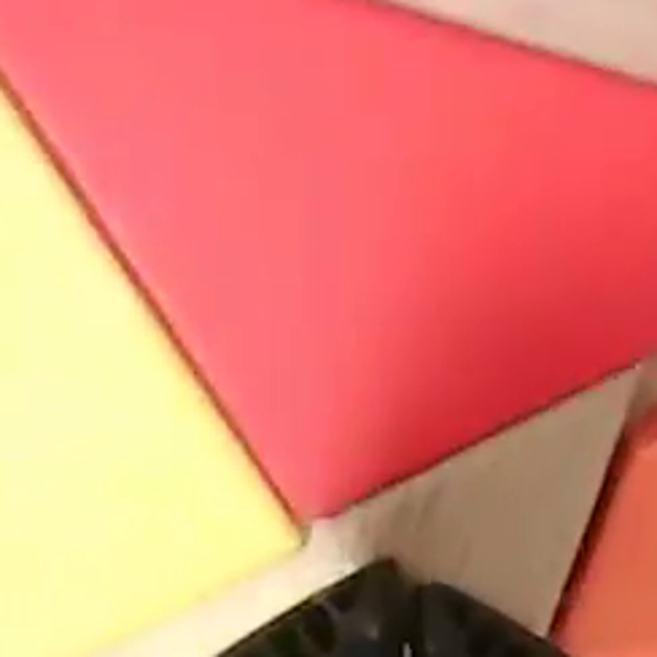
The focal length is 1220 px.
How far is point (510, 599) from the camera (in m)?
0.123
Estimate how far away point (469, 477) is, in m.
0.118
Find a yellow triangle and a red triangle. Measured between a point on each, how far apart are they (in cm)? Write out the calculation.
Yellow triangle: at (28, 486), depth ~ 12.1 cm
Red triangle: at (405, 224), depth ~ 10.9 cm
Offset across the image ~ 4.5 cm
Depth offset = 12.1 - 10.9 = 1.2 cm
Straight-line distance = sqrt(offset across the image**2 + depth offset**2) = sqrt(4.5**2 + 1.2**2) = 4.7 cm
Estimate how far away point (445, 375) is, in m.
0.114
